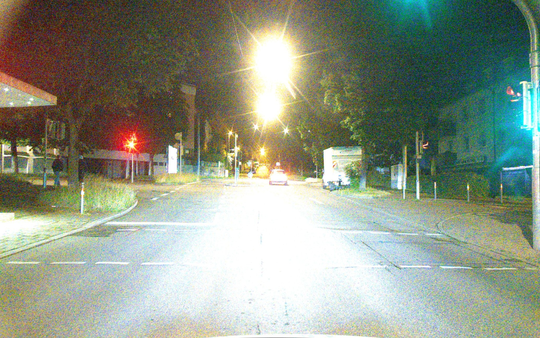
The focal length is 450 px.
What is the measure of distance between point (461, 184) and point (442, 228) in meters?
16.3

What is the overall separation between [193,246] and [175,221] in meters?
4.29

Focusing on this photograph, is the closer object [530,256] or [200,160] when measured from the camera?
[530,256]

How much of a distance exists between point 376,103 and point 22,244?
76.8 ft

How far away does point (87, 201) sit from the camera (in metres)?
15.2

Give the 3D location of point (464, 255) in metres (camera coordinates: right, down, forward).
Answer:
(3.57, 1.60, 8.52)

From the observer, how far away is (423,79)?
2663cm

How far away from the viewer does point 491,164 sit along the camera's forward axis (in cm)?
3654

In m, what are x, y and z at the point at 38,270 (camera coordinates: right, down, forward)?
(-3.52, 1.49, 6.78)

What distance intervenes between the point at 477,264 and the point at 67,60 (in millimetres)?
13403

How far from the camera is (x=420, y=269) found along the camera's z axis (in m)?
7.20

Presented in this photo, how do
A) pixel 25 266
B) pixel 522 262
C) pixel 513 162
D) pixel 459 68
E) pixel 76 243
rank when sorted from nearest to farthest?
pixel 25 266 < pixel 522 262 < pixel 76 243 < pixel 459 68 < pixel 513 162

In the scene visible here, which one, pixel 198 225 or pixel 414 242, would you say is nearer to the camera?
pixel 414 242

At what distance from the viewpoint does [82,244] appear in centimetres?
910

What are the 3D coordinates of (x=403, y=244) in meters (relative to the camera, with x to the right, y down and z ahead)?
(2.70, 1.57, 9.52)

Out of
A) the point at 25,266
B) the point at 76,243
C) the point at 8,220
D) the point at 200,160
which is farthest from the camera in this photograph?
the point at 200,160

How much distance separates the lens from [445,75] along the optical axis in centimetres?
2714

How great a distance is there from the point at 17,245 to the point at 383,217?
35.5 ft

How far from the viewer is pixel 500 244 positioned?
9595 mm

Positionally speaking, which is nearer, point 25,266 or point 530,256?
point 25,266

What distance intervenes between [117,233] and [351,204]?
506 inches

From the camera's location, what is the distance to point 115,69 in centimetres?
1836

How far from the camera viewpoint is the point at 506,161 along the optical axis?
3428 cm
